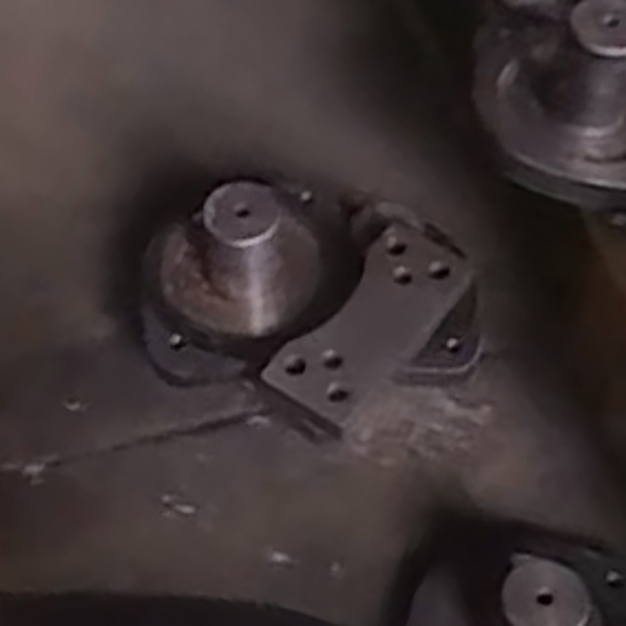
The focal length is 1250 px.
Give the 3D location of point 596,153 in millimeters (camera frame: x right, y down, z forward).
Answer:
(169, -94, 777)

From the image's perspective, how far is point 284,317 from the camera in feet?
2.757

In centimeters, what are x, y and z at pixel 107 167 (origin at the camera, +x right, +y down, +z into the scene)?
(-15.9, -11.2, 97.5)

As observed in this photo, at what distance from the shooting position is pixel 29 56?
1.038m

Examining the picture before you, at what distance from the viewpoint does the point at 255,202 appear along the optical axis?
80.5 cm

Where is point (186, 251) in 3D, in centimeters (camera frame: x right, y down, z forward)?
(-8.6, -4.2, 85.5)

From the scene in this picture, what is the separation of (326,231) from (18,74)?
34.7 cm

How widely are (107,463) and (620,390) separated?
0.344 metres

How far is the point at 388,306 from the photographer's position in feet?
2.650

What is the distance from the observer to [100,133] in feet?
3.234

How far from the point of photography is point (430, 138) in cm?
93.1

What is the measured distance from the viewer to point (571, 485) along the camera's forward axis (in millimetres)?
820

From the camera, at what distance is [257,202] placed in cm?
80.3

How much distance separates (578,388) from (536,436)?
4.3 centimetres

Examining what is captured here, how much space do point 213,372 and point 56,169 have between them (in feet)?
0.921

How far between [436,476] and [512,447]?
0.210 ft

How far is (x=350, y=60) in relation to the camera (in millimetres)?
1143

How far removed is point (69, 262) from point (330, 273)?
0.221 meters
